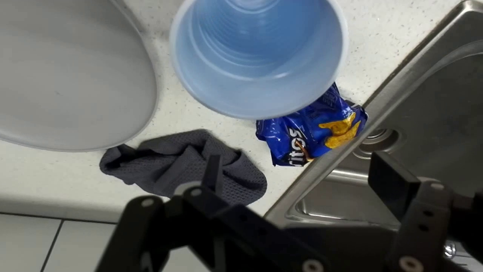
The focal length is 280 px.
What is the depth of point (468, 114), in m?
0.502
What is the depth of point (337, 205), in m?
0.652
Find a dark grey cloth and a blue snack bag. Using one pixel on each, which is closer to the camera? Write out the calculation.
Dark grey cloth: at (166, 163), depth ~ 37.7 cm
Blue snack bag: at (302, 134), depth ~ 32.0 cm
Depths: 32.0 < 37.7
Answer: blue snack bag
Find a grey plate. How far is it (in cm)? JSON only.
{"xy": [79, 91], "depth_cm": 31.3}
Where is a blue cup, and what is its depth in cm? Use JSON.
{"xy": [285, 42], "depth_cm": 21.4}
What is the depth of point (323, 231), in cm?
9.5
